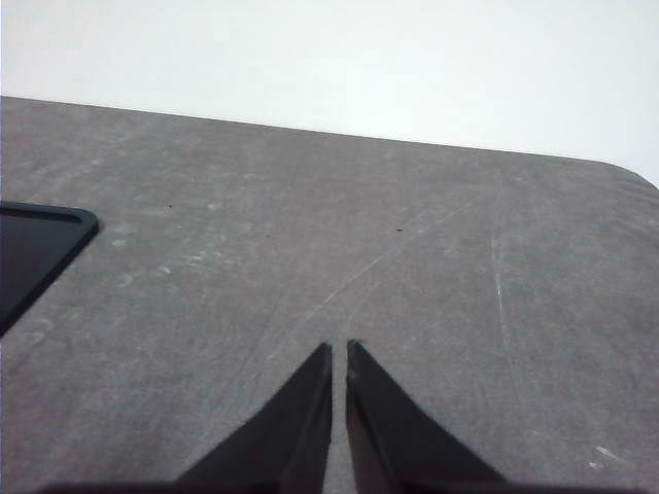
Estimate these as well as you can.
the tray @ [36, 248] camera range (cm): 36
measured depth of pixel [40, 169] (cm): 49
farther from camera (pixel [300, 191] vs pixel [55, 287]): pixel [300, 191]
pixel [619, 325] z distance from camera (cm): 37
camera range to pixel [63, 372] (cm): 27
